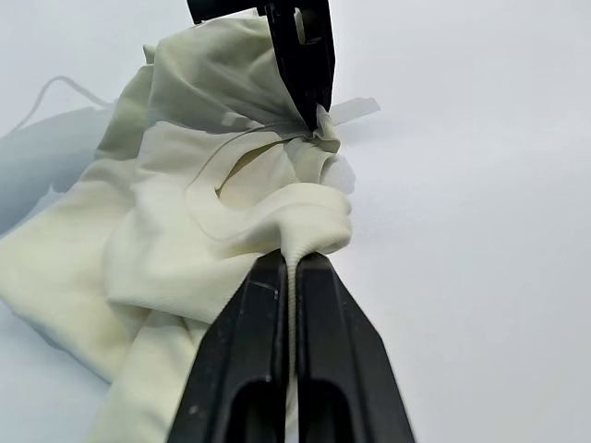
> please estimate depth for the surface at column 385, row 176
Approximately 0.197 m.
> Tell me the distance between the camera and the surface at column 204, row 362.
Approximately 0.060 m.
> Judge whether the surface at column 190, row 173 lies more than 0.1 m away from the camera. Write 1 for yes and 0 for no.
1
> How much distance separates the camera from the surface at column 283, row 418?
Approximately 0.062 m.
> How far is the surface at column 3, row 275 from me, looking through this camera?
Approximately 0.148 m.
